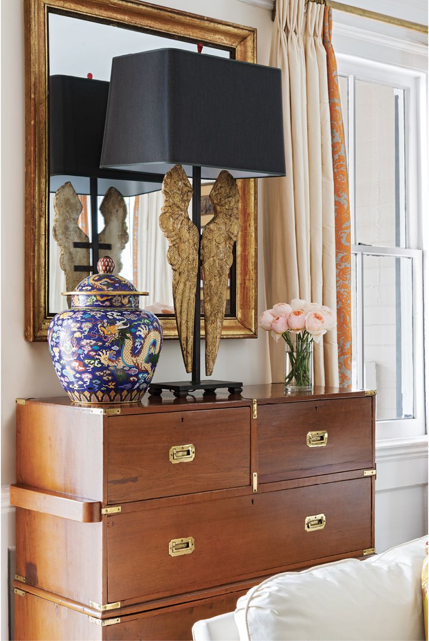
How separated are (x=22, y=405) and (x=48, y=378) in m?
0.19

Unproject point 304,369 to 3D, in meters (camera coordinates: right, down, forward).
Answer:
(0.30, 0.16, 2.53)

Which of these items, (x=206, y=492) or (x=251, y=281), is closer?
(x=206, y=492)

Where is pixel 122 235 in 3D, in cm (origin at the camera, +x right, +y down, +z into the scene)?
(-30, -28, 250)

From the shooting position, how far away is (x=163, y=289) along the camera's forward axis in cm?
261

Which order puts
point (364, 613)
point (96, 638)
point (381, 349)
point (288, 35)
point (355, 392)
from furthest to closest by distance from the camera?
point (381, 349) → point (288, 35) → point (355, 392) → point (96, 638) → point (364, 613)

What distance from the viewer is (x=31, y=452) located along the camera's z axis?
2146 millimetres

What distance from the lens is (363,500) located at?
250 centimetres

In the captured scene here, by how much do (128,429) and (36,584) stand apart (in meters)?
0.56

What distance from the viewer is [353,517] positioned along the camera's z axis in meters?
2.46

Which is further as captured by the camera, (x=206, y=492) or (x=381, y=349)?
(x=381, y=349)

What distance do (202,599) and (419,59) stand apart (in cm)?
272

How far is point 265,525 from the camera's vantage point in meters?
2.22

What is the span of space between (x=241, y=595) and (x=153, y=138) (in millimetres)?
1310

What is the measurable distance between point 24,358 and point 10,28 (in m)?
1.00

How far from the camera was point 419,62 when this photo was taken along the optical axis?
3604 millimetres

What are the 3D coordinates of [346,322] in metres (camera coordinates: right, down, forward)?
(0.53, 0.01, 3.07)

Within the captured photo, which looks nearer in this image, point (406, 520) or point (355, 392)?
point (355, 392)

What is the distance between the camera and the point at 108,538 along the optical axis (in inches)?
74.0

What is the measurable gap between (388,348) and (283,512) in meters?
1.51

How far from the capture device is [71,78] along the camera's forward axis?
2.39 meters

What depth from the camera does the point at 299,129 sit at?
2.91 metres

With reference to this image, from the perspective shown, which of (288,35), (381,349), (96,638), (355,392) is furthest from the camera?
(381,349)
